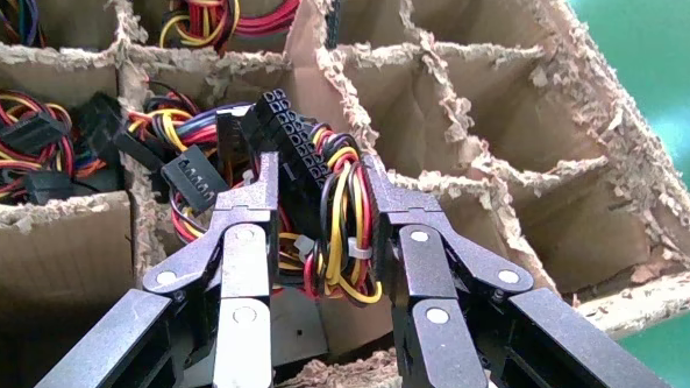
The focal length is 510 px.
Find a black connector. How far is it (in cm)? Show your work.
Location: (191, 175)
Edges: (179, 192), (213, 165)
Size in the image = √((213 − 179)² + (192 − 165)²) = 43 px
True size ≈ 1.8 cm
Distance = focal length × true size ÷ size in the image = 510 × 1.8 ÷ 43 = 21.3 cm
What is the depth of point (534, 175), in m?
0.282
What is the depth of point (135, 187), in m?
0.222
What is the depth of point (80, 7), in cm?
30.7
